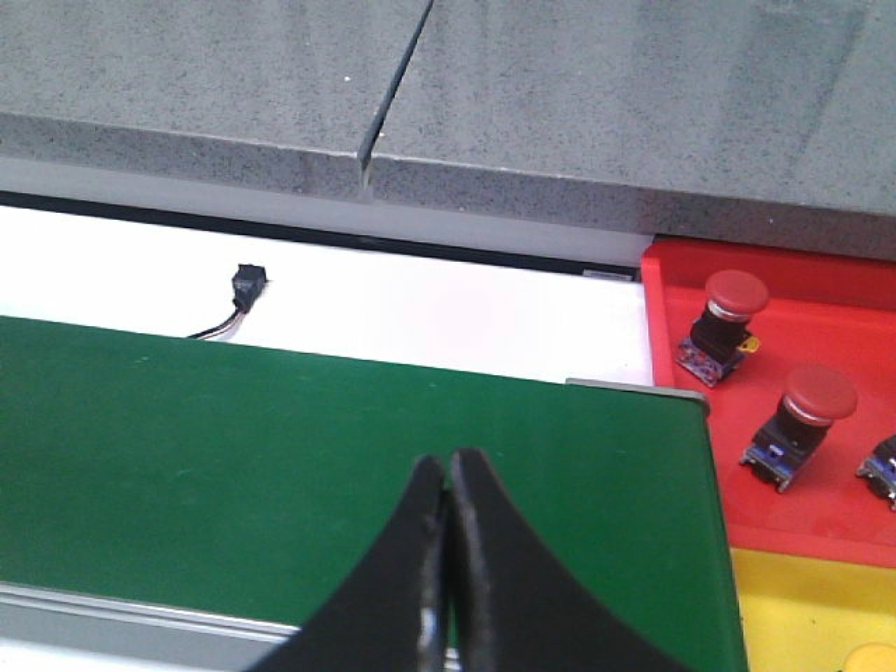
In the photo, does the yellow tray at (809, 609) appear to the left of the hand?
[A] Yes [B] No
B
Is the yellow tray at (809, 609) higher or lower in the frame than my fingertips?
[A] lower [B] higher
A
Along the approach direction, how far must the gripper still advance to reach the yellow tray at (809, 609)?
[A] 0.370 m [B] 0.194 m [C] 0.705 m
B
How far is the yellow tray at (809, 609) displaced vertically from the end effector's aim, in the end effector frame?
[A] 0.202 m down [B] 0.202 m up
A
